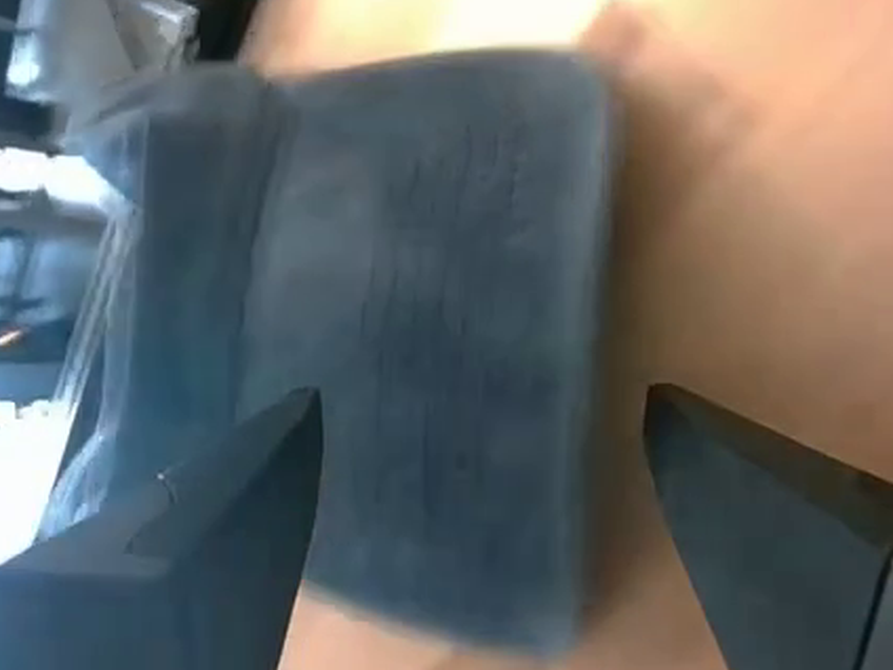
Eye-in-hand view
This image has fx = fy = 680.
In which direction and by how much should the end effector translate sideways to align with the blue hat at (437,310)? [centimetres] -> Best guess: 1.1 centimetres to the left.
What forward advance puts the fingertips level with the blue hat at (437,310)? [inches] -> Roughly 1.3 inches.
